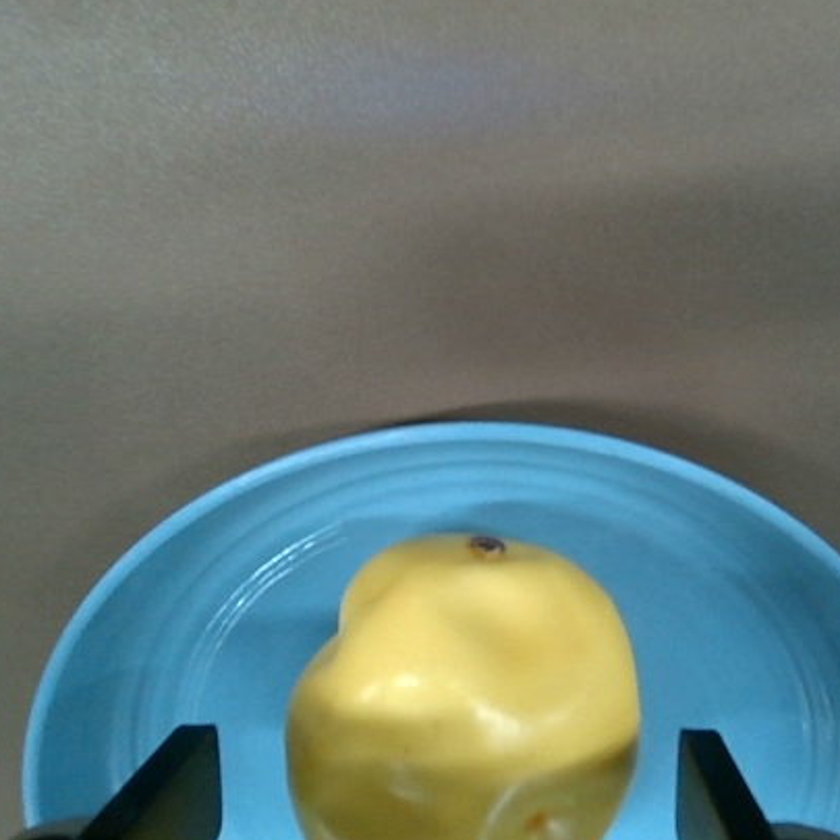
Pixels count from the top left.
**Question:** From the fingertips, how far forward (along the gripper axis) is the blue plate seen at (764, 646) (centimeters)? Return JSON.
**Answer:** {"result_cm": 2.2}

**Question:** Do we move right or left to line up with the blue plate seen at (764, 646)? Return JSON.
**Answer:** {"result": "right"}

